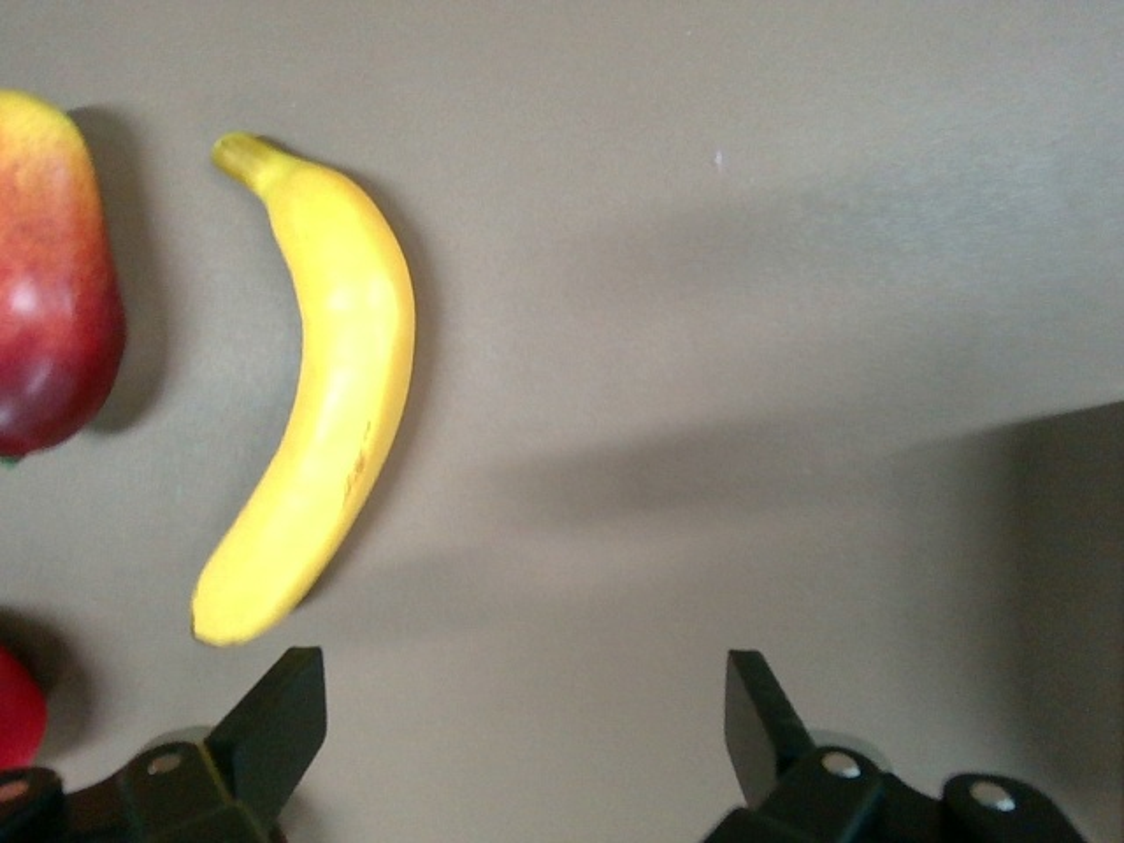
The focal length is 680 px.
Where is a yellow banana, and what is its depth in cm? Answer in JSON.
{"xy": [324, 406], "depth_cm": 22.9}
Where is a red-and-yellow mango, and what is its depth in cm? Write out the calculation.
Pixel: (50, 299)
Edge pixels: (62, 113), (62, 441)
Apparent size = 441 - 113 = 328 px
Physical size ~ 11.1 cm
Depth = focal length * physical size / apparent size = 680 * 11.1 / 328 = 23.0 cm
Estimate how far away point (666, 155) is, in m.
0.249
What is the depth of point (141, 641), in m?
0.287
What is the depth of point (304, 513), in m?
0.236
